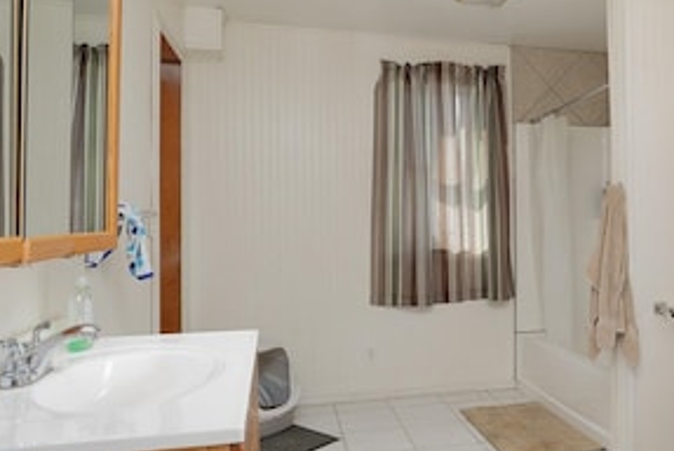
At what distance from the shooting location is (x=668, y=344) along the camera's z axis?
7.78ft

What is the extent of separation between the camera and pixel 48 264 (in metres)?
1.80

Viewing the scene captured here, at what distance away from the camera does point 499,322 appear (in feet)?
13.1

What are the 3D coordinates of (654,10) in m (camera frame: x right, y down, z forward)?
(1.37, -0.93, 2.37)

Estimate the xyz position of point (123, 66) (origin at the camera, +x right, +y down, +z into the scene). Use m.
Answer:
(-0.72, -0.56, 2.32)

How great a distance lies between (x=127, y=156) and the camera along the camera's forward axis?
2501 millimetres

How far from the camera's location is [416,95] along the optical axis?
383 centimetres

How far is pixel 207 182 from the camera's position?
3.83m

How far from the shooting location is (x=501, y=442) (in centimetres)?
300

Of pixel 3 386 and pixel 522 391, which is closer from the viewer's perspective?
pixel 3 386

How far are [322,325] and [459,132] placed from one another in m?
1.52

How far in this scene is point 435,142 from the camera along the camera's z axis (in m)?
3.83

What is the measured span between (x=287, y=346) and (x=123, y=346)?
2145 mm

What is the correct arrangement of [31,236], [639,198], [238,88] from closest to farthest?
[31,236], [639,198], [238,88]

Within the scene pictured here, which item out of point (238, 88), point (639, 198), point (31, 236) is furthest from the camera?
point (238, 88)

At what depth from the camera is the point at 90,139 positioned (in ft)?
5.87

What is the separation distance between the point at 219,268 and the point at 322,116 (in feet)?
3.73

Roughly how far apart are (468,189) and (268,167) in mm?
1271

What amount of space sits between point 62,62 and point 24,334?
0.67 metres

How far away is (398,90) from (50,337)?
106 inches

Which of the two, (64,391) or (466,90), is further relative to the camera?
(466,90)

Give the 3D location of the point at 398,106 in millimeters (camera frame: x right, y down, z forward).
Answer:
(423, -755, 3822)

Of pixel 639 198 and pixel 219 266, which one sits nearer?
pixel 639 198
